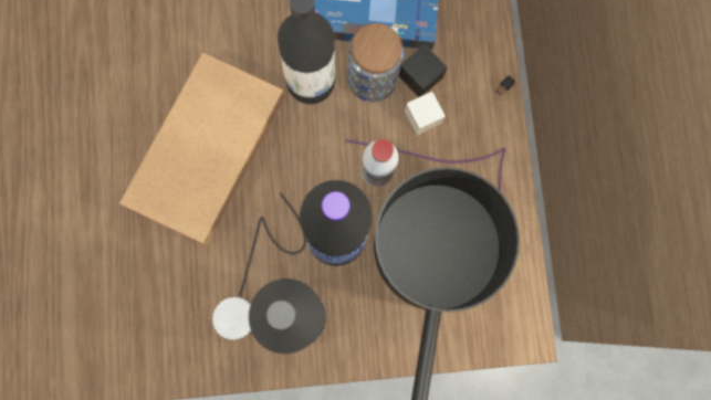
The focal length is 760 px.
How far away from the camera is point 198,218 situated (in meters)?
1.119

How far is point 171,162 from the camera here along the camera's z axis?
113.1 cm

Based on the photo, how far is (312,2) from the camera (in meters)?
0.900

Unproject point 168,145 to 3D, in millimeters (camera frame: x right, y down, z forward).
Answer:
(-276, -81, 1135)

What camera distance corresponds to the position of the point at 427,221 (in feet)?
3.809

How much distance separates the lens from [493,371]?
6.438 ft

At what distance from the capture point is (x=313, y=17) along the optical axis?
0.928m

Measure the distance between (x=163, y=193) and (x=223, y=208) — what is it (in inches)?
3.52

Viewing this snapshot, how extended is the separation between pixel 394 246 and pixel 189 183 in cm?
31.7

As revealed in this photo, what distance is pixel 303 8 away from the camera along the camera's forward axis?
2.948 ft

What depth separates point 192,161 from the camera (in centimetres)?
113.2

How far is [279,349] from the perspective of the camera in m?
0.893

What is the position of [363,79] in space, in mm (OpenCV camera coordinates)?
(11, -174, 1088)

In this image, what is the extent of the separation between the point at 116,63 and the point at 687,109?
89.9 centimetres

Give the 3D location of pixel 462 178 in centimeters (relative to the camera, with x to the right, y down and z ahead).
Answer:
(15.5, -3.1, 109.9)

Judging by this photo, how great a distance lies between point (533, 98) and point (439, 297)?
1.059 m

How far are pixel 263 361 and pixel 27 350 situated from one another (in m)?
0.339
